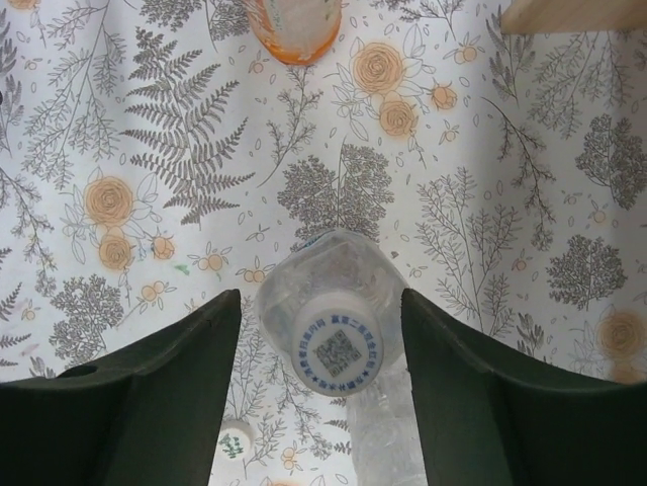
Operator: Point 114,354 and point 182,110: which one is nearer to the camera?
Robot: Should be point 114,354.
Operator: Determine the distance from point 598,82 to point 242,400. Round it.
Robot: Just about 38 cm.
Operator: Does the gap between the lens and point 173,145 exceed 21 cm?
Robot: yes
Operator: What's the depth to point 436,126? Round it.
Robot: Somewhere near 31 cm.
Operator: Give the 3D distance separating point 436,126 and point 608,147. Round it.
Robot: It's about 14 cm.
Operator: What's the distance between point 182,110 and point 173,145? Round it.
Robot: Looks like 3 cm.
